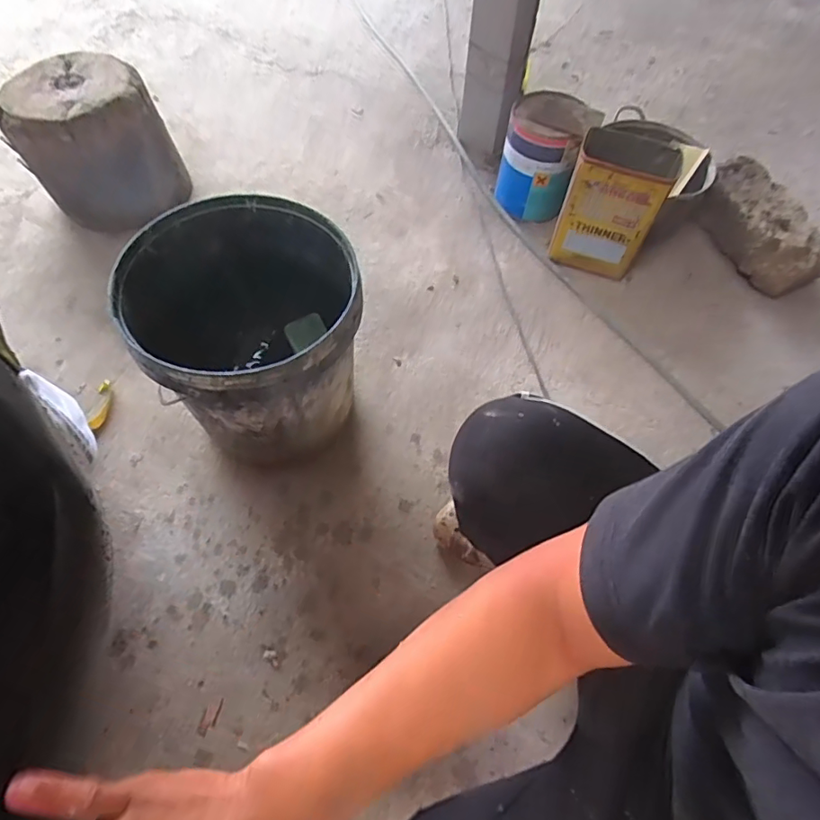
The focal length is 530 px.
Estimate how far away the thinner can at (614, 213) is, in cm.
107.3
